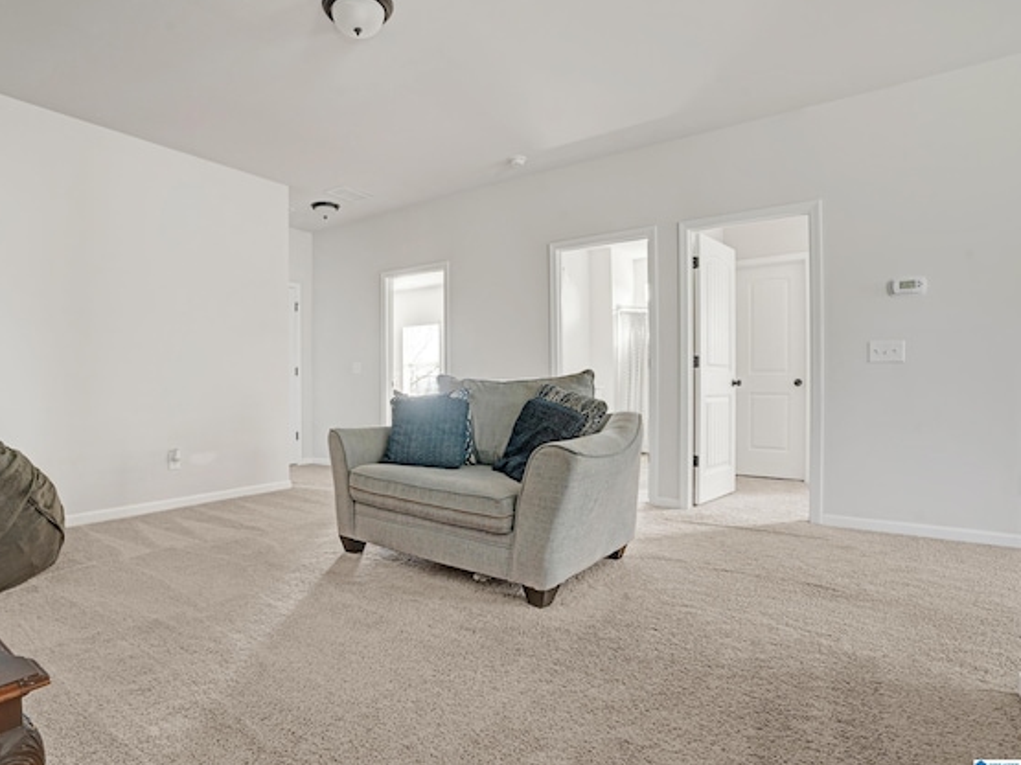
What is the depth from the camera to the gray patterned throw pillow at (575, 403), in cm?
293.0
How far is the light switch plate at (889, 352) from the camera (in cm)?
349.8
